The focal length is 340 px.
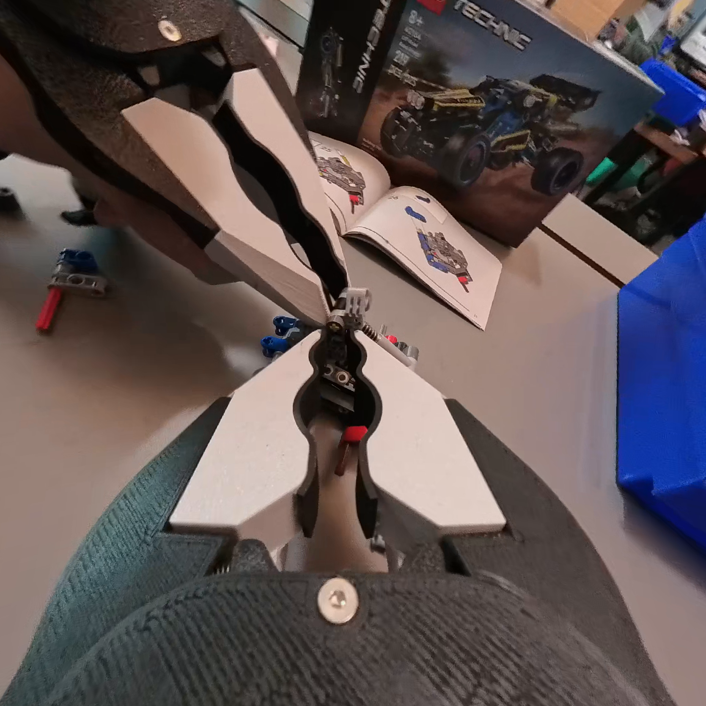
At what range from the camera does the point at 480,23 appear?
0.252 metres

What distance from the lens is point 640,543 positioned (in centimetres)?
21.6

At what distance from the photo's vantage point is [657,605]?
19.6cm

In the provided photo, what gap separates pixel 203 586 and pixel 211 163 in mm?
125

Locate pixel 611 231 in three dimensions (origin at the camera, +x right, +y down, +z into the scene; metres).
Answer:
(0.364, -0.170, 0.512)

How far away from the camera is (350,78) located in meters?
0.294

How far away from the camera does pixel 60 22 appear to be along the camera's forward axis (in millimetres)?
88

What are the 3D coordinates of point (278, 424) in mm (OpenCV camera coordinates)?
(-19, 18, 84)

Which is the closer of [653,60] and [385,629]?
[385,629]

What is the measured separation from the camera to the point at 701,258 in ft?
1.001

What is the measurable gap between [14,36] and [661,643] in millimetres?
356

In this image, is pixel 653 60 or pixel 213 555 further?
pixel 653 60

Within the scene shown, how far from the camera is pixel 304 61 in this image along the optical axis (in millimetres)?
296

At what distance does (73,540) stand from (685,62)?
9.612 feet

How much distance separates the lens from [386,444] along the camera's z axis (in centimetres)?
8.0

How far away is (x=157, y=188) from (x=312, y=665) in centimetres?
12.2

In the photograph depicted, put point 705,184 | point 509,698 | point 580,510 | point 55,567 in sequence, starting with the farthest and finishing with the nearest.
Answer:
point 705,184 > point 580,510 > point 55,567 > point 509,698

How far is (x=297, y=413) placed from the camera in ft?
0.289

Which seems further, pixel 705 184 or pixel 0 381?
pixel 705 184

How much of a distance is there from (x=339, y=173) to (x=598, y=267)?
0.336 m

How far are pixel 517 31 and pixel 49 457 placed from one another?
371 millimetres

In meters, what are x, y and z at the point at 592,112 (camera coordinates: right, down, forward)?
(0.177, -0.179, 0.271)

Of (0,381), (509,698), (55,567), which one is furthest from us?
(0,381)
